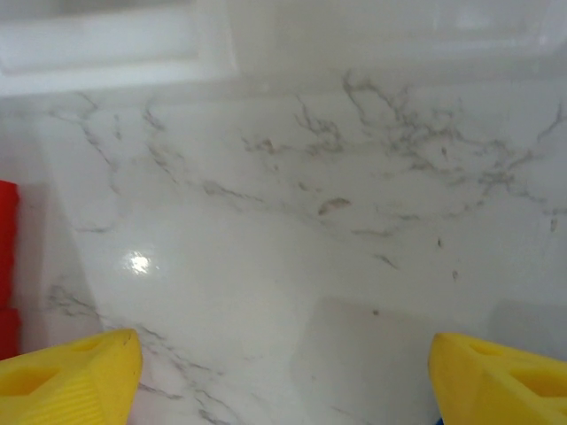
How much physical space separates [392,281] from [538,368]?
0.080 meters

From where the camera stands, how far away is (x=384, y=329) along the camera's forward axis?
0.149 metres

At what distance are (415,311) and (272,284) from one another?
63 mm

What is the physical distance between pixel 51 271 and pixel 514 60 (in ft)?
0.797

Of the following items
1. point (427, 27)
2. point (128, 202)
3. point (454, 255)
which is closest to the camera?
point (427, 27)

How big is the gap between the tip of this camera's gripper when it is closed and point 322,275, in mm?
65

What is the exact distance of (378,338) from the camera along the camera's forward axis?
0.149 m

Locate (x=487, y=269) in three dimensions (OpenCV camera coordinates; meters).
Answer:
(0.086, 0.023, 0.146)

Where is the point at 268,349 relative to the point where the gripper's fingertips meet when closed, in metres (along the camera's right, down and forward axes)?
(-0.007, 0.024, 0.062)

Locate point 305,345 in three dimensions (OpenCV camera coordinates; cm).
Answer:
(1.0, 5.7, 15.3)

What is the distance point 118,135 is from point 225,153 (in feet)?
0.195

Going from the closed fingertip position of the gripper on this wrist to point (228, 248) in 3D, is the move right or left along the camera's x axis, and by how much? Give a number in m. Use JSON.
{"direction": "left", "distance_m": 0.026}

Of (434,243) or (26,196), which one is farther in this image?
(26,196)

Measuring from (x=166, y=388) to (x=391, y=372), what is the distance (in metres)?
0.102

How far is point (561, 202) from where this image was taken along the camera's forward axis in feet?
0.474

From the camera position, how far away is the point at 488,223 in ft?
0.484

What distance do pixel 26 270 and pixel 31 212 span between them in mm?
30

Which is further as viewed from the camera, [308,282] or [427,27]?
[308,282]

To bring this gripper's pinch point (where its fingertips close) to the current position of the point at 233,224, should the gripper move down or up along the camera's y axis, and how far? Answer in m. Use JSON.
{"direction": "up", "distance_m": 0.032}

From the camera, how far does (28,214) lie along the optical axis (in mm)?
182

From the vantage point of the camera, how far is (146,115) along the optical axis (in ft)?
0.585

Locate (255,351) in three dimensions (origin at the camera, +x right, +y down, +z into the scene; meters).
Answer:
(-0.012, 0.061, 0.156)

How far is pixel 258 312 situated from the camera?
0.519 feet

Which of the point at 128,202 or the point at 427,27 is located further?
the point at 128,202

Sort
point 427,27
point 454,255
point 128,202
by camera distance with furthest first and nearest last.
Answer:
point 128,202 > point 454,255 > point 427,27

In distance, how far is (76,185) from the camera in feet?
0.590

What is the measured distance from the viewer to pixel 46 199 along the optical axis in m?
0.182
